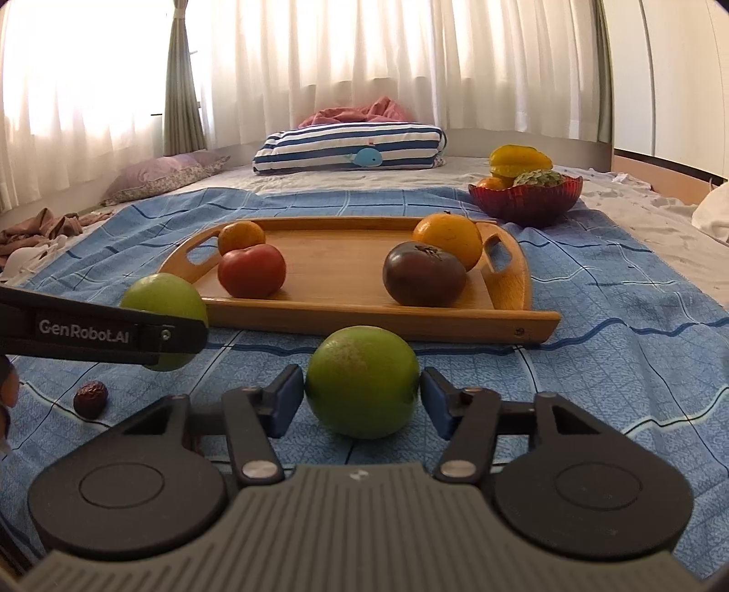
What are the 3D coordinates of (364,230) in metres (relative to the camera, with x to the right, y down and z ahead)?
(0.005, -0.081, 0.462)

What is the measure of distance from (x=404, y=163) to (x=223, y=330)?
3.263ft

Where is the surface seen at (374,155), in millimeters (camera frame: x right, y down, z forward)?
(48, -460, 1104)

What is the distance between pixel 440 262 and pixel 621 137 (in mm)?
1587

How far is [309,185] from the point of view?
91.7 cm

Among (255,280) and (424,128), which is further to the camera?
(424,128)

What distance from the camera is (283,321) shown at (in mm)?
253

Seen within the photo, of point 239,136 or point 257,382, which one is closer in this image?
point 257,382

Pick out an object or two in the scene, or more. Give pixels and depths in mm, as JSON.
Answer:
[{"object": "duller green fruit", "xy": [362, 381], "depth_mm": 122}]

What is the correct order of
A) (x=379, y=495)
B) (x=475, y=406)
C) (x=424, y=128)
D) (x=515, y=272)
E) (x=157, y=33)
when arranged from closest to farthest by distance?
(x=379, y=495)
(x=475, y=406)
(x=515, y=272)
(x=424, y=128)
(x=157, y=33)

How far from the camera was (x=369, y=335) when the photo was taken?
0.132 metres

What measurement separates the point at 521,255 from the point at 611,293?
0.102 m

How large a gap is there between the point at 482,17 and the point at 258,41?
46.42 inches

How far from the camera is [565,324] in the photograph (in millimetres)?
244

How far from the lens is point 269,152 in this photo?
1.200 metres

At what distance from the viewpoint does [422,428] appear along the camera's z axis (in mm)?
165

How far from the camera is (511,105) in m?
1.401

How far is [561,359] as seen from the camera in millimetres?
209
